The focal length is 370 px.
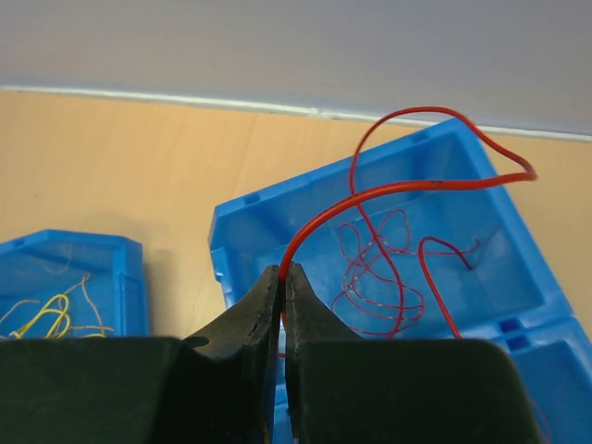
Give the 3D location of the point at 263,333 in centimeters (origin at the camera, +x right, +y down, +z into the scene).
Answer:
(-0.7, 2.3, 7.9)

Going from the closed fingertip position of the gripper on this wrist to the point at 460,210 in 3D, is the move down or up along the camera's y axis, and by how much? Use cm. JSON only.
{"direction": "up", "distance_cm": 3.1}

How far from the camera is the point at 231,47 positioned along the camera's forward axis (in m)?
0.367

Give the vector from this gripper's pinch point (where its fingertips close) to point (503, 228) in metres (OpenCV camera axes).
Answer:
(0.140, -0.017, 0.088)

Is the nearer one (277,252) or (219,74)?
(277,252)

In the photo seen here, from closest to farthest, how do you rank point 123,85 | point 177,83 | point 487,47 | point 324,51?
point 487,47
point 324,51
point 177,83
point 123,85

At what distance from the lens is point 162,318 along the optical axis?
0.392 meters

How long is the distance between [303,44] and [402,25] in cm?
9.3

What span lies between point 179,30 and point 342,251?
0.273m

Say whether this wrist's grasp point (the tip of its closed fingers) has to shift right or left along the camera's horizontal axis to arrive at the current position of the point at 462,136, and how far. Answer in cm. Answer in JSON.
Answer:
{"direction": "right", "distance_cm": 12.3}

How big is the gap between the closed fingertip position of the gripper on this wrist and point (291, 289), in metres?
0.039

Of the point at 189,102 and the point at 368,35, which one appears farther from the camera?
the point at 189,102

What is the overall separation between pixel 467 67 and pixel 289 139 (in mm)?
197

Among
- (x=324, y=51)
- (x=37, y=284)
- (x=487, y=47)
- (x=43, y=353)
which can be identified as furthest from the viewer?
(x=37, y=284)

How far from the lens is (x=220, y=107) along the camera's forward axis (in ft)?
1.542

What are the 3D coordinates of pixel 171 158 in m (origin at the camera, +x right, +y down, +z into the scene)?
(-0.159, -0.083, 0.459)

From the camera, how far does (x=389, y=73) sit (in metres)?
0.345

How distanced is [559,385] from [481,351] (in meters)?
0.253

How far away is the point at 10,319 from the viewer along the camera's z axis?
0.429m

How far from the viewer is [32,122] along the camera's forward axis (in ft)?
1.780

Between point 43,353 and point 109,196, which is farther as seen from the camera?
point 109,196

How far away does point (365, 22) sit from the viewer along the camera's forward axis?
296 mm

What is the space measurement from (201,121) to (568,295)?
1.426ft

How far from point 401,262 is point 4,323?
0.464 m

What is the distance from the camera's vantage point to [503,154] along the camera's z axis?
358 millimetres

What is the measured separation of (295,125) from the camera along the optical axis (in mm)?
432

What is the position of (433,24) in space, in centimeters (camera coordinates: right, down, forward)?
(10.5, -15.5, 28.0)
